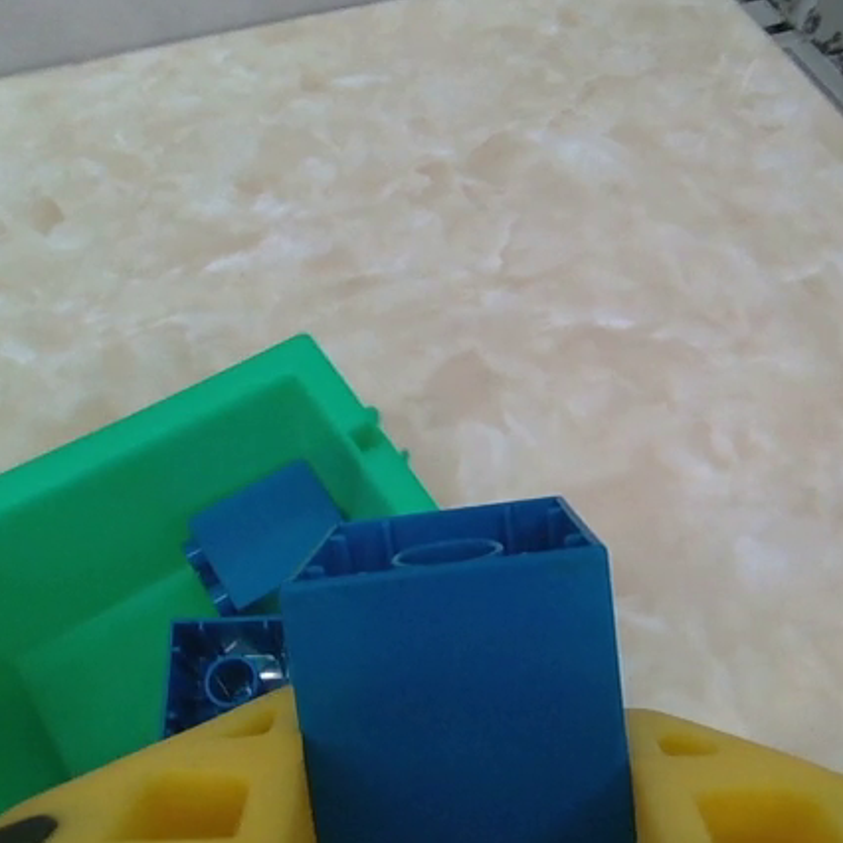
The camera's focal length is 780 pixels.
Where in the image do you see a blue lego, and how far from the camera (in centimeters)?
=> x=458, y=707, 7 centimeters
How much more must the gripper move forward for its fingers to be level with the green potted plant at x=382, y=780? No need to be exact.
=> No green potted plant in view, so I can't say.
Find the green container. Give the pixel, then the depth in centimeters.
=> x=42, y=570, 19 centimeters
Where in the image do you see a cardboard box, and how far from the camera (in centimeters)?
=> I don't see a cardboard box.
